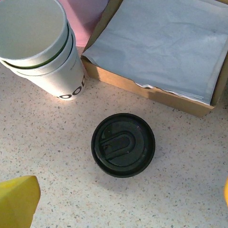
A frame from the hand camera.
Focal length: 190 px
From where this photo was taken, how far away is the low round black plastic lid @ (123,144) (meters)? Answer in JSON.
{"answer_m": 0.249}
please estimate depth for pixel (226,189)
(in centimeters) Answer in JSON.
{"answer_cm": 8.8}
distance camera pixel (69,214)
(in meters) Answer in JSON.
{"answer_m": 0.276}
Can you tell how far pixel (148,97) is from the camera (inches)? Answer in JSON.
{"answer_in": 12.1}
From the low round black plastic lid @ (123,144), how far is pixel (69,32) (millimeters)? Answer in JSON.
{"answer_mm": 152}
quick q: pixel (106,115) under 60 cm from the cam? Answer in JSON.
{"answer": true}
